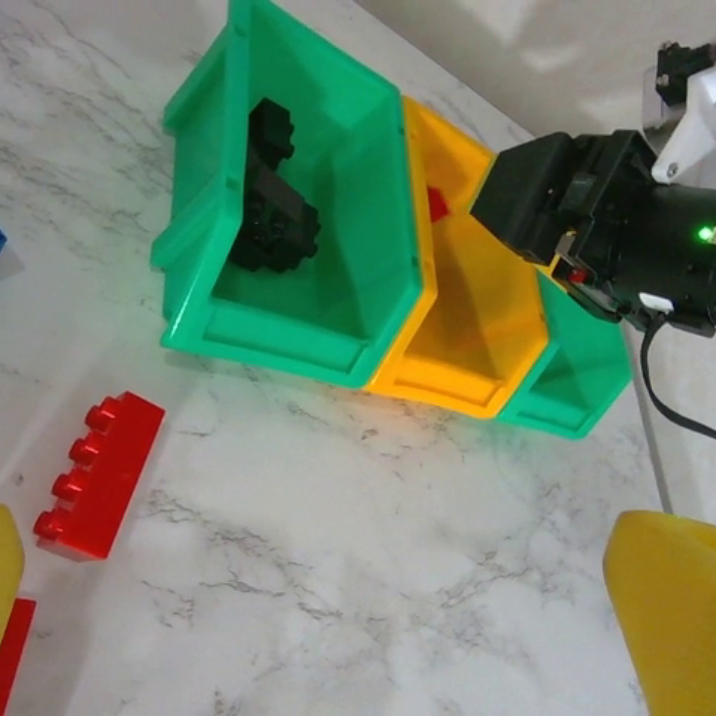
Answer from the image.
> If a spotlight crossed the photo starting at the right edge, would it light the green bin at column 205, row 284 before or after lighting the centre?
After
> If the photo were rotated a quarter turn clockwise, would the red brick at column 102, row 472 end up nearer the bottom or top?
Top
